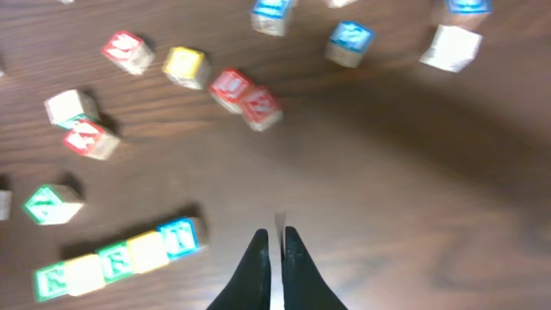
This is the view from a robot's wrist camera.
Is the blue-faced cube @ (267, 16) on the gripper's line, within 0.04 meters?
No
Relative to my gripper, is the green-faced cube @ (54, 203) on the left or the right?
Horizontally, the green-faced cube @ (54, 203) is offset from the gripper to the left.
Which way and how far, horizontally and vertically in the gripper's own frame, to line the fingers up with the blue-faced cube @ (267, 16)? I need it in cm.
Aligning the claw with the blue-faced cube @ (267, 16) in gripper coordinates takes 0.8 centimeters to the left and 8.1 centimeters up.
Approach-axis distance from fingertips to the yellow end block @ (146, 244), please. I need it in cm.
Measured along the approach axis, the fingertips are short of the yellow end block @ (146, 244) by 12.4 centimeters.
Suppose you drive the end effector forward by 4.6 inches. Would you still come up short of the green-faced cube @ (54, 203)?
Yes
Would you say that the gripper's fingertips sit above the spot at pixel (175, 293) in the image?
Yes.
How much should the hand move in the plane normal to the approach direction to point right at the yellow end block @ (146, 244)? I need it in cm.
To line the gripper up with the yellow end block @ (146, 244) in its own frame, it should move 11.6 centimeters to the left and 11.1 centimeters down.
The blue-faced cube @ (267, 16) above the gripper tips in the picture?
Yes.
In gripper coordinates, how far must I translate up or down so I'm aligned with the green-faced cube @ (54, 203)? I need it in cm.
In the gripper's own frame, the vertical correction needed to align with the green-faced cube @ (54, 203) is 8.4 centimeters down.
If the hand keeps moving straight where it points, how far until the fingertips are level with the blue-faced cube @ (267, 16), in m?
Moving straight along its axis, the tool tip reaches the level of the blue-faced cube @ (267, 16) after 0.261 meters.
